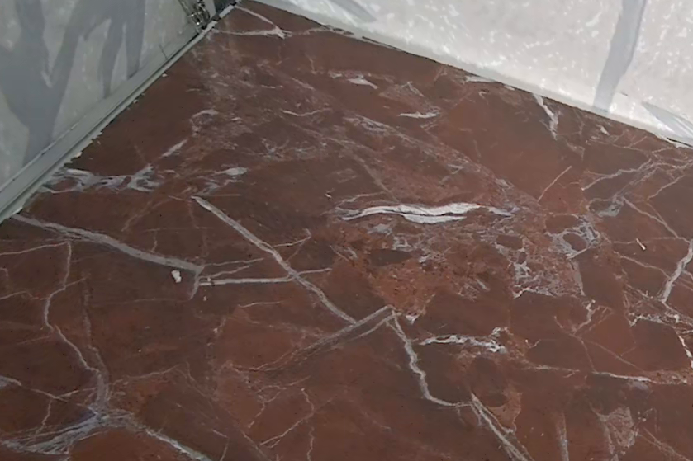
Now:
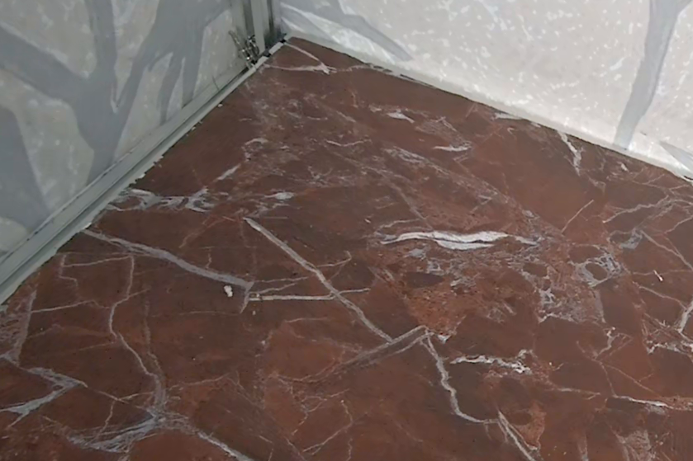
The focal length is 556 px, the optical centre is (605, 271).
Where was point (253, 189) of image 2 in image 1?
[202, 165]
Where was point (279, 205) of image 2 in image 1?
[231, 182]
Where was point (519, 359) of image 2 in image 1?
[494, 337]
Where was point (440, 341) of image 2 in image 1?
[408, 322]
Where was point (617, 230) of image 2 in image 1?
[596, 197]
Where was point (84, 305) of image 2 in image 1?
[16, 297]
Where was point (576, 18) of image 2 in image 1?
out of view
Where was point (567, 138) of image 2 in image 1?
[543, 101]
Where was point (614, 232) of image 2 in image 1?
[593, 199]
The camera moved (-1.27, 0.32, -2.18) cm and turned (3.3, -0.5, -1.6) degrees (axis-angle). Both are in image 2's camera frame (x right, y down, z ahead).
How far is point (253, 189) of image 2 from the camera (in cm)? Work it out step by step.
Same point in image 1: (202, 165)
Lens distortion: small
Without the rotation = (202, 165) rotated by (-3.3, 0.5, 1.6) degrees = (216, 187)
Shift in x = 216 - 253 = -37 px
Pixels from centre = 216 - 605 = -389 px
Depth = (focal length × move right - pixels from centre × move ahead) / shift = (556 × (-1.27) - (-389) × (-2.18)) / (-37) = (-706.12 - 848.02) / (-37) = -1554.14 / (-37) = 42.0 cm
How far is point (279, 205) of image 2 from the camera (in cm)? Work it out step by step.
Same point in image 1: (231, 182)
Lens distortion: small
Without the rotation = (231, 182) rotated by (-3.3, 0.5, 1.6) degrees = (243, 205)
Shift in x = 243 - 279 = -36 px
Pixels from centre = 243 - 605 = -362 px
Depth = (focal length × move right - pixels from centre × move ahead) / shift = (556 × (-1.27) - (-362) × (-2.18)) / (-36) = (-706.12 - 789.16) / (-36) = -1495.28 / (-36) = 41.5 cm
